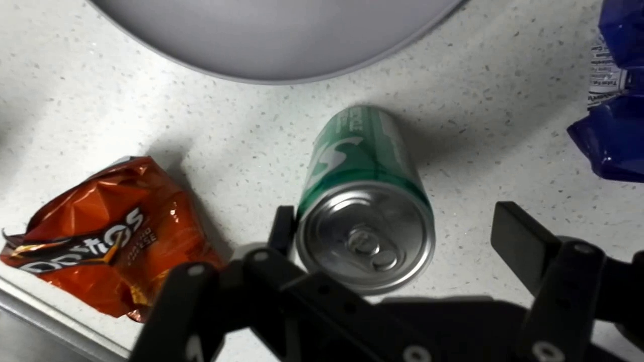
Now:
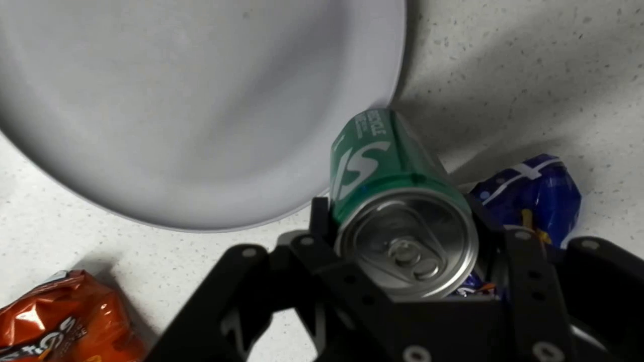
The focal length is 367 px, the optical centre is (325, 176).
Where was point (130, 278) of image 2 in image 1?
[202, 175]
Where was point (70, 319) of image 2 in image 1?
[137, 212]
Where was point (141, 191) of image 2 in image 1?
[214, 36]
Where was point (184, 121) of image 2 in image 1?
out of view
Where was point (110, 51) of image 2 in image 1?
out of view
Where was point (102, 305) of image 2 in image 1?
[172, 209]
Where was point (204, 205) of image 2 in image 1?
[292, 49]
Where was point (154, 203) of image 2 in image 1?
[231, 52]
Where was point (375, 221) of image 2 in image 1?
moved
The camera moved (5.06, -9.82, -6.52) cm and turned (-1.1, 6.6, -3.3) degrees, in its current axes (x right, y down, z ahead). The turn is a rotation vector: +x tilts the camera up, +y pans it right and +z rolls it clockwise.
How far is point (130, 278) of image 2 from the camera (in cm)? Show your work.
In image 1: (202, 175)
Lens distortion: small
With the camera's turn undone = (202, 175) rotated by (1.1, -6.6, 3.3) degrees = (153, 159)
Parallax in y = 159 - 278 = -119 px
Pixels from centre = 159 - 176 = -17 px
Depth = (focal length * move down - pixels from centre * move ahead) / parallax = (367 * (-9.82) - (-17) * (-6.52)) / (-119) = (-3603.94 - 110.84) / (-119) = -3714.78 / (-119) = 31.2 cm
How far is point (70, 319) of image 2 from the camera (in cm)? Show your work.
In image 1: (137, 212)
Lens distortion: small
With the camera's turn undone = (137, 212) rotated by (1.1, -6.6, 3.3) degrees = (79, 194)
Parallax in y = 194 - 319 = -125 px
Pixels from centre = 194 - 176 = 18 px
Depth = (focal length * move down - pixels from centre * move ahead) / parallax = (367 * (-9.82) - 18 * (-6.52)) / (-125) = (-3603.94 - (-117.36)) / (-125) = -3486.58 / (-125) = 27.9 cm
